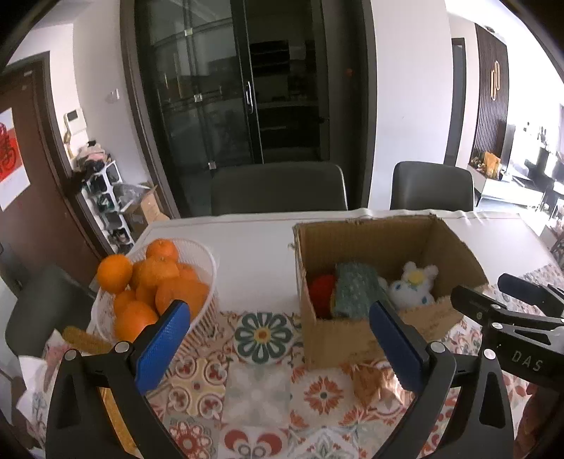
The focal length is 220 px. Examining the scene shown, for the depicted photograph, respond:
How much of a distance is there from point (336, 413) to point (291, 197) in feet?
1.644

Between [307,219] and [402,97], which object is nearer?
[307,219]

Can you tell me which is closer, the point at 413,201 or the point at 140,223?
the point at 413,201

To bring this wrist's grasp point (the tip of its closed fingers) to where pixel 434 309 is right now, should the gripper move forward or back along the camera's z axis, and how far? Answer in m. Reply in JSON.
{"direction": "forward", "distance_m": 0.042}

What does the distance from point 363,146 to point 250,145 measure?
29.45 inches

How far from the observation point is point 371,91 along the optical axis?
38.12 inches

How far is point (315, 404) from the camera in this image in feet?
0.760

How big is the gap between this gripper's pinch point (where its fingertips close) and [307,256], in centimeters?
19.0

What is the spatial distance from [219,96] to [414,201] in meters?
1.258

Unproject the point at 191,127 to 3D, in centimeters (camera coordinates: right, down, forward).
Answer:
(-61.0, -77.7, 126.5)

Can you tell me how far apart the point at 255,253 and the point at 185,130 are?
50.54 inches

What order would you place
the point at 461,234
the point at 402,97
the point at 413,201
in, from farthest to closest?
the point at 402,97 > the point at 413,201 > the point at 461,234

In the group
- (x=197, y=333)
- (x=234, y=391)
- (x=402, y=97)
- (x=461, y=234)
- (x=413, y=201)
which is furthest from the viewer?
(x=402, y=97)

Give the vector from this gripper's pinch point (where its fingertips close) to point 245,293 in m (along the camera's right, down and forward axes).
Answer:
(-0.063, 0.065, 0.261)

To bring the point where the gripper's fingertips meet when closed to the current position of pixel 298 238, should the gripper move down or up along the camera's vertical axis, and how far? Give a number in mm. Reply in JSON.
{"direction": "up", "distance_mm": 37}

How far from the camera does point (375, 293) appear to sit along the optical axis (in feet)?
0.899

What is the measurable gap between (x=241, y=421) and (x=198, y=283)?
0.219 m

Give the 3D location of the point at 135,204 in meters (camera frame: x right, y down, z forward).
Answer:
(-1.048, -0.256, 1.309)

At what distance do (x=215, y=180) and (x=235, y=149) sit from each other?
36.55 inches

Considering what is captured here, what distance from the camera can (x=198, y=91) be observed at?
1.097m

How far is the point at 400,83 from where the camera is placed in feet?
2.940

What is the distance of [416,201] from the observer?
570 millimetres

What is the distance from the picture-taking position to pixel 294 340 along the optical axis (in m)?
0.314

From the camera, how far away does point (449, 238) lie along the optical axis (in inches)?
9.84

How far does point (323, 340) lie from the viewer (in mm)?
193

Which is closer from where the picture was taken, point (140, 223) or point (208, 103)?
point (208, 103)

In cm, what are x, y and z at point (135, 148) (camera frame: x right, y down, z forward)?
(-105.4, -67.2, 122.1)
